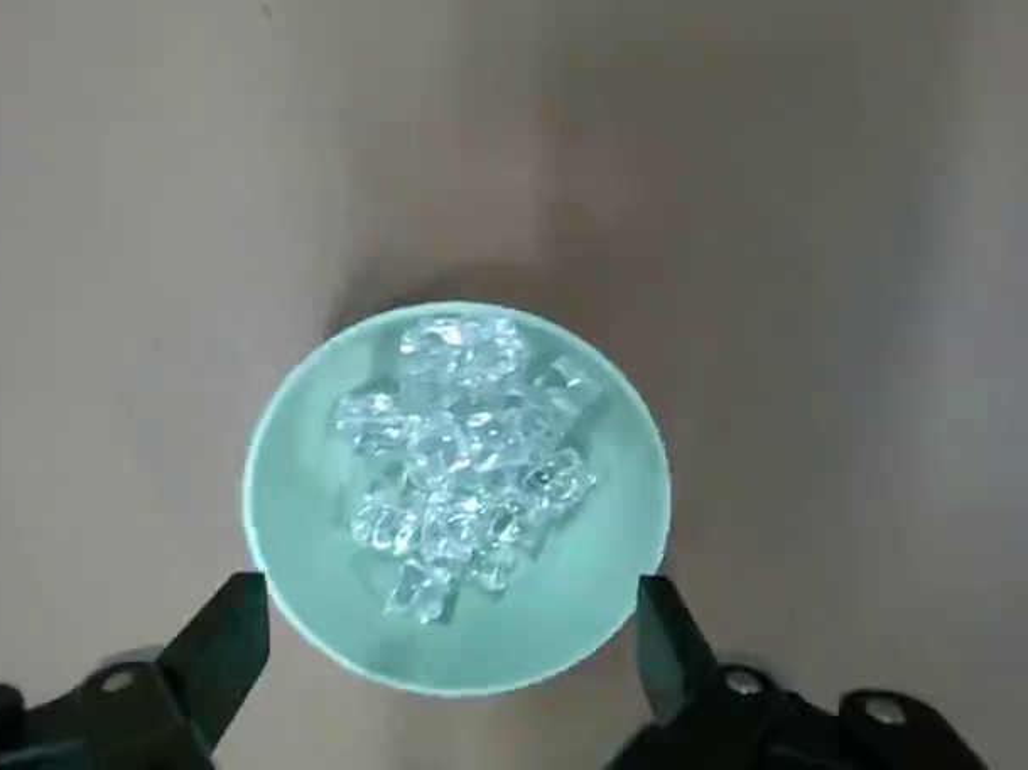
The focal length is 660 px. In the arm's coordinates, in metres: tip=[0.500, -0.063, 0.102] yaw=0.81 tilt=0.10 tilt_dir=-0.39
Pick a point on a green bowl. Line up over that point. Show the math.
Green bowl: pixel (370, 627)
Spot straight below the gripper: (463, 462)
Offset right in the picture ≈ -0.035 m
Offset up in the picture ≈ -0.056 m
Picture right, in the arm's axes = (cos(yaw), sin(yaw)) = (cos(0.81), sin(0.81)) = (0.689, 0.724)
Picture up, in the arm's axes = (-sin(yaw), cos(yaw)) = (-0.724, 0.689)
Move = offset right · picture right + offset up · picture up = -0.035 · (0.689, 0.724) + (-0.056) · (-0.724, 0.689) = (0.016, -0.064) m
New position = tip + move = (0.500, -0.063) + (0.016, -0.064) = (0.516, -0.127) m
Distance to move = √(0.016² + (-0.064)²) = 0.066 m
Lined up already (within 0.02 m)? 0.066 ≥ 0.02, so no
